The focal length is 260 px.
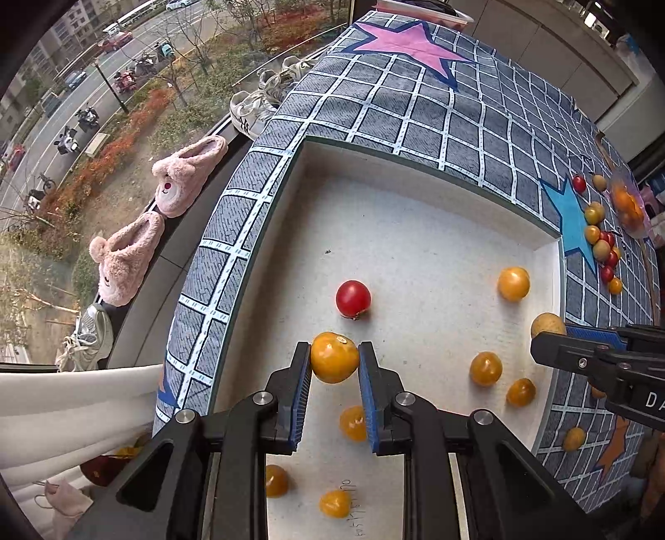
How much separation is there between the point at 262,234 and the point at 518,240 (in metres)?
0.20

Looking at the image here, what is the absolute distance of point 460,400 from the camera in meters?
0.15

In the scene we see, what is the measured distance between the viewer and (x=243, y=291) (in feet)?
0.41

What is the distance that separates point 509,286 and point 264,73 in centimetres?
81.0

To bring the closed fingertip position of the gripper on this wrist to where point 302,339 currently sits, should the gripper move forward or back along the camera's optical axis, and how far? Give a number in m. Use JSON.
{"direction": "forward", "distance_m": 0.020}

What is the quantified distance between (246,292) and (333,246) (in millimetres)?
65

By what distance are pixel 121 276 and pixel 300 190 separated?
552mm

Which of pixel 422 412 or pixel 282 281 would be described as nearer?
pixel 422 412

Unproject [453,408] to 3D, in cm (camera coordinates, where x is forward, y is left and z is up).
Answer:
(14.5, -7.9, -8.4)

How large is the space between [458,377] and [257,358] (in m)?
0.13

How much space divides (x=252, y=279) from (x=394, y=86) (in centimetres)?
24.7

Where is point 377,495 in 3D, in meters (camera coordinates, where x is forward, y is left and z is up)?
(0.129, -0.028, -0.144)

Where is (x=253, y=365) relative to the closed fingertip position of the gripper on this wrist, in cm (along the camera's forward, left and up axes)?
(1.5, 5.0, -1.5)

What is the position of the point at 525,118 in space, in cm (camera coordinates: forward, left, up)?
(22.7, -26.7, 23.2)

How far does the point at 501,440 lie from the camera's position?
0.05 metres

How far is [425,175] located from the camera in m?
0.15

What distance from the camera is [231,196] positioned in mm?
175

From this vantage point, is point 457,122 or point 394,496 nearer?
point 394,496

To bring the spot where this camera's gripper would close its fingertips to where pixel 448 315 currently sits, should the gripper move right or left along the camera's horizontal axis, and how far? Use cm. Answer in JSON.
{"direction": "right", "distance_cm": 7.6}

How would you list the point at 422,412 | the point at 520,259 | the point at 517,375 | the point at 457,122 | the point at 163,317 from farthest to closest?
1. the point at 163,317
2. the point at 457,122
3. the point at 520,259
4. the point at 517,375
5. the point at 422,412

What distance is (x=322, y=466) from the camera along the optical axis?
0.13m

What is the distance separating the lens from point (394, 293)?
0.525ft

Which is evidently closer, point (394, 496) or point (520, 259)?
point (394, 496)

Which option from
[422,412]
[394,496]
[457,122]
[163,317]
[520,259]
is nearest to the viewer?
[422,412]

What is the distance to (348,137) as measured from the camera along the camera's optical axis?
0.19 m

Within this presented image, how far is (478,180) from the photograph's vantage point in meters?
0.19

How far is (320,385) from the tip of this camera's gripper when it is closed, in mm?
31
